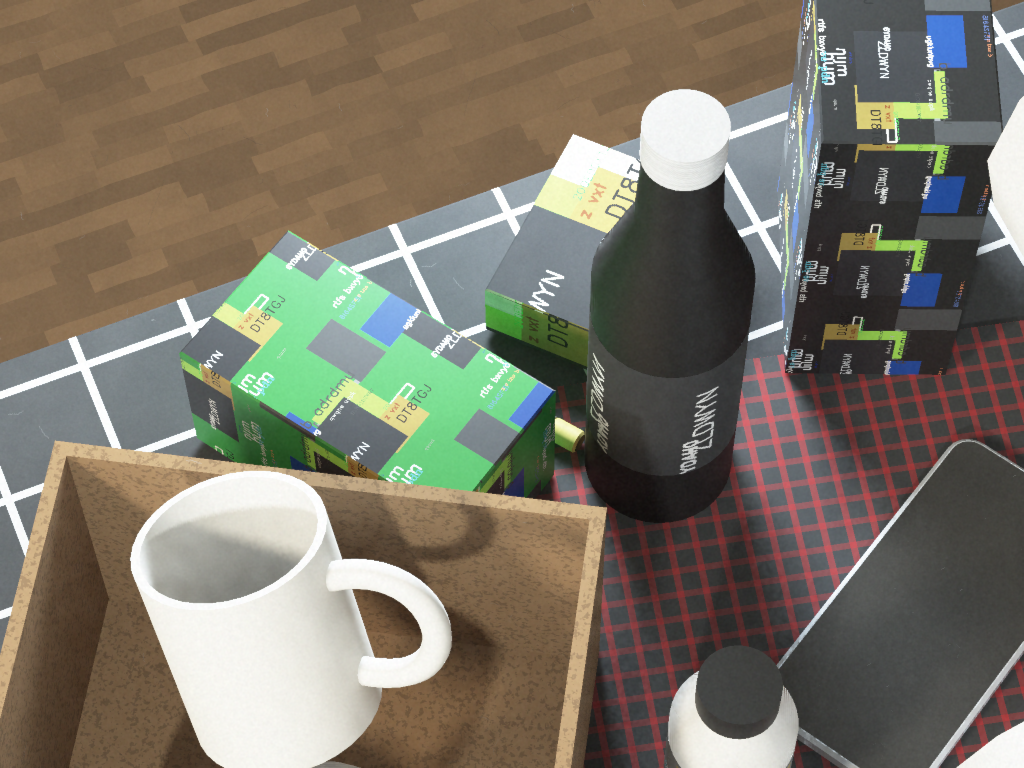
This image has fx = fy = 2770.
the mug at (282, 638) z distance from camera (millimeters)	909
range to point (446, 265) (millimeters)	1179
the mug at (282, 638) ↔ the box at (885, 181) distance (millimeters)	291
the box at (885, 181) z distance from camera (millimeters)	1026
lens-to-bottle at (732, 715) distance (millimeters)	958
point (5, 578) depth estimate (millimeters)	1105
point (747, 88) camera range (millimeters)	2365
